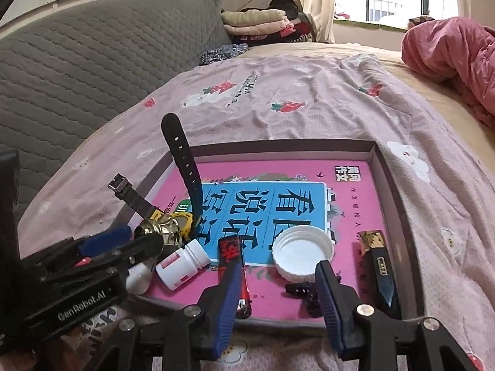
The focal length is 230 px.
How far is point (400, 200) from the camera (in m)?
0.19
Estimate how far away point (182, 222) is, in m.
0.21
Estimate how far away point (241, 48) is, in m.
1.22
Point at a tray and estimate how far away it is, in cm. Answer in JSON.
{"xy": [282, 145], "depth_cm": 29.3}
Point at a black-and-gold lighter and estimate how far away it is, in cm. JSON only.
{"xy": [378, 264], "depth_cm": 15.5}
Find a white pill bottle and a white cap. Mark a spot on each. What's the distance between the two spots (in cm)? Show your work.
White pill bottle: pixel (181, 263), depth ~ 17.4 cm
White cap: pixel (303, 253), depth ~ 18.8 cm
Difference in the image plane ~ 10.3 cm
Depth difference = 18.8 - 17.4 = 1.4 cm
Straight-line distance = sqrt(difference in the image plane**2 + depth difference**2) = sqrt(10.3**2 + 1.4**2) = 10.4 cm
